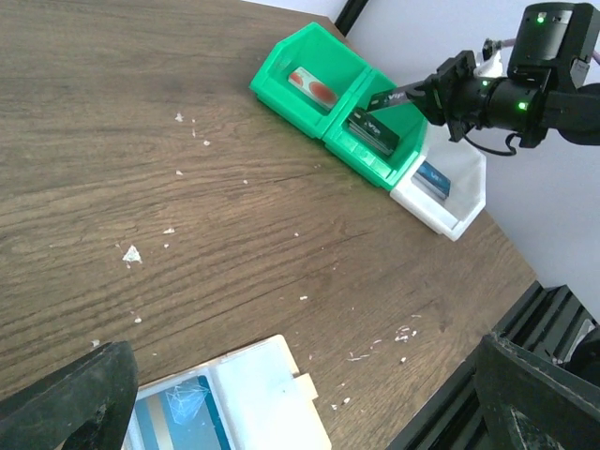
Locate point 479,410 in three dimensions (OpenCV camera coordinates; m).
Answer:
(0.198, 0.205, 0.409)

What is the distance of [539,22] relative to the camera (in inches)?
14.49

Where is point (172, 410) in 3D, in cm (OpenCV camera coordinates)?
(-9.3, 12.9, 25.8)

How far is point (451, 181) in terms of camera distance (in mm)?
649

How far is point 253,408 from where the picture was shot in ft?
0.936

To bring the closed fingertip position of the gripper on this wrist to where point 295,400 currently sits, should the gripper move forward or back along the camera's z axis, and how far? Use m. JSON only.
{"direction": "forward", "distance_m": 0.210}

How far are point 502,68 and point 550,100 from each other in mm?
170

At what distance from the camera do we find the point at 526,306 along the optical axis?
585 mm

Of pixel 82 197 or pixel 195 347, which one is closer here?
pixel 195 347

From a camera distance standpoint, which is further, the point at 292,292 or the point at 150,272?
the point at 292,292

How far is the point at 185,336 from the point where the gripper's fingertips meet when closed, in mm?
235

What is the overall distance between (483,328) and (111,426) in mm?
509

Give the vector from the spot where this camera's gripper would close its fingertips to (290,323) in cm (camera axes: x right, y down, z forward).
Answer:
(-1.4, 5.8, 26.0)

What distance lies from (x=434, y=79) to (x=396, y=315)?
0.962 ft

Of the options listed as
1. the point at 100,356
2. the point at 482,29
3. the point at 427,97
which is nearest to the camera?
the point at 100,356

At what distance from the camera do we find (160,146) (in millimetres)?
397

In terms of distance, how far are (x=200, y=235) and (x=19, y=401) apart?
303 mm

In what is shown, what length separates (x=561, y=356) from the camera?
541 mm

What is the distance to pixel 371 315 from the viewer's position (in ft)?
1.347

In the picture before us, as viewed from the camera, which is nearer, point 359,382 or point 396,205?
point 359,382

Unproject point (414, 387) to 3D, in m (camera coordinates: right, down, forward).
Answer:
(0.117, 0.168, 0.385)

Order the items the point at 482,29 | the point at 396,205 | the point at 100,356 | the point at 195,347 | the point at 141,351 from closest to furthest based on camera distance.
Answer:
the point at 100,356
the point at 141,351
the point at 195,347
the point at 396,205
the point at 482,29

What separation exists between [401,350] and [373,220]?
177 millimetres

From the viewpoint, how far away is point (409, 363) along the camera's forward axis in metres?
0.400

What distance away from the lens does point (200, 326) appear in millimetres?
312

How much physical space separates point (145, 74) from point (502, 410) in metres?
0.493

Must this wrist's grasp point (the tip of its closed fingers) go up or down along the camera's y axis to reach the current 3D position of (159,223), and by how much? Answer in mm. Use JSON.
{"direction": "up", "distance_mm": 39}
